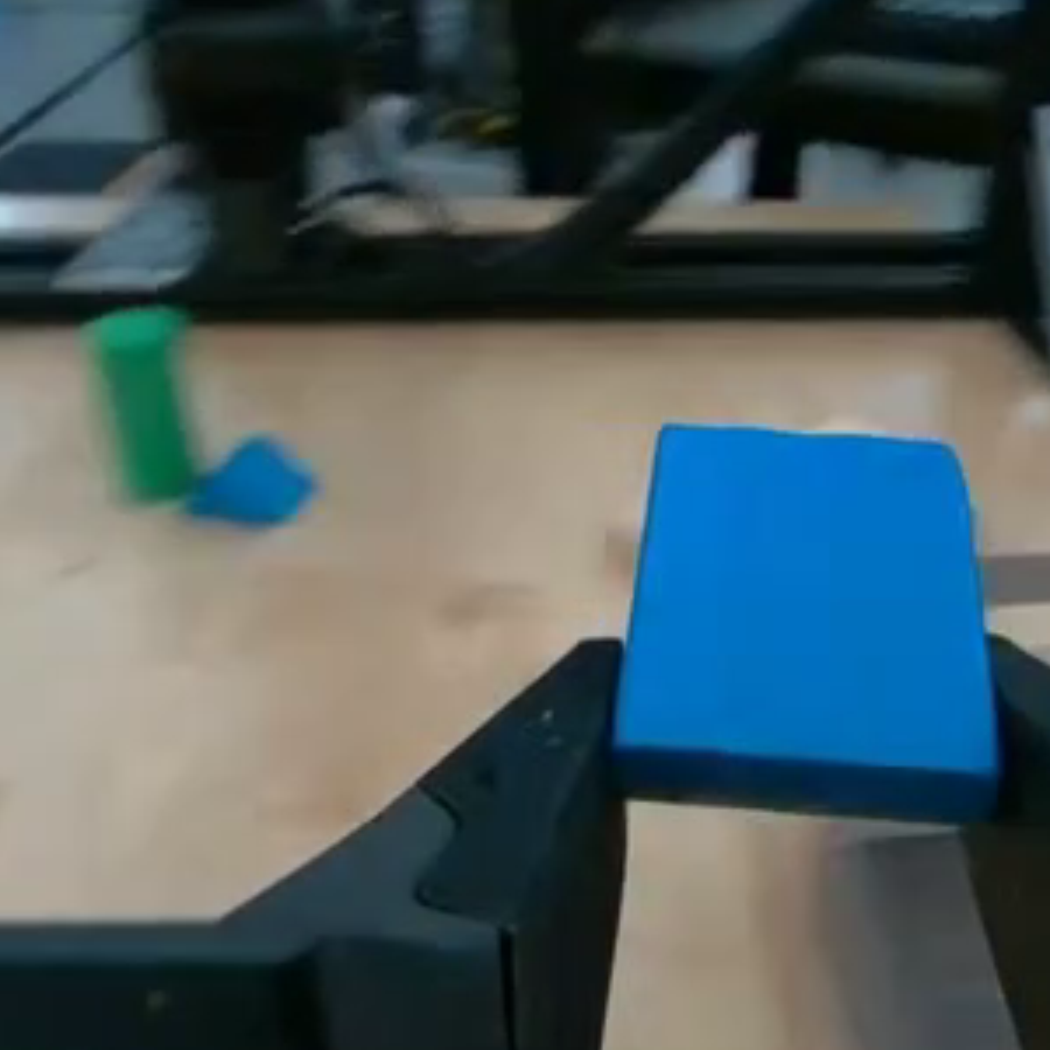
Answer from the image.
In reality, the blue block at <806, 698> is 2.9 cm wide.
